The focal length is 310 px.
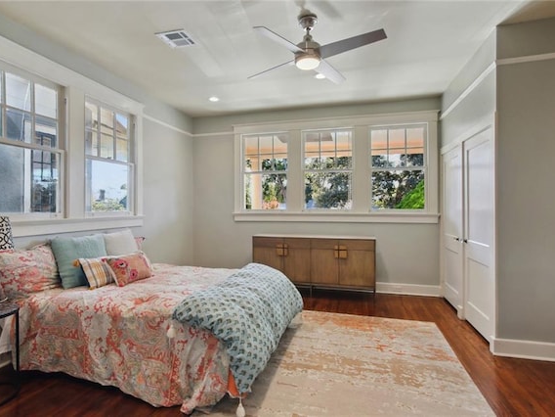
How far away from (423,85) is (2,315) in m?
4.90

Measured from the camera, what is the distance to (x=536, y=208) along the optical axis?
2736mm

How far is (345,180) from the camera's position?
504 centimetres

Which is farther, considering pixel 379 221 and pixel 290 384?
pixel 379 221

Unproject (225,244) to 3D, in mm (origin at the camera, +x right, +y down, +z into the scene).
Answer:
(-906, 615, 5411)

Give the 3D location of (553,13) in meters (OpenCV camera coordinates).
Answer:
(2.24, -1.59, 2.61)

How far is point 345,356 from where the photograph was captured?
8.87 feet

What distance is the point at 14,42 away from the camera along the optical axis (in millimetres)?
2641

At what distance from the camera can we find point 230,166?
17.8ft

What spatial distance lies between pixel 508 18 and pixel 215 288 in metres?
3.28

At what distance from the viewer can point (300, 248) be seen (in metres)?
4.65

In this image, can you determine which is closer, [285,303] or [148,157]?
[285,303]

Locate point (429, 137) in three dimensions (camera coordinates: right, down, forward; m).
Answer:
(2.22, -1.04, 4.66)

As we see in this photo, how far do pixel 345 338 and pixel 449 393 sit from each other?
1.03 metres

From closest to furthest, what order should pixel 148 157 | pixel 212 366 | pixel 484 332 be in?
pixel 212 366
pixel 484 332
pixel 148 157

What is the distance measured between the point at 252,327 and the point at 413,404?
3.82 feet

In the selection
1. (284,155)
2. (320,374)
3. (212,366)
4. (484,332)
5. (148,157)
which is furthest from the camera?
(284,155)

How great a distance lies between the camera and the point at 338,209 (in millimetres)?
4996

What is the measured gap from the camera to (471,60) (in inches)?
134

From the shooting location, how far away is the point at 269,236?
4815 mm

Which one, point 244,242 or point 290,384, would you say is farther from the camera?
point 244,242

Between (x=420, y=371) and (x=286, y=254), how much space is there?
8.15 ft

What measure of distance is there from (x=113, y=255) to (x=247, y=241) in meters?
2.41
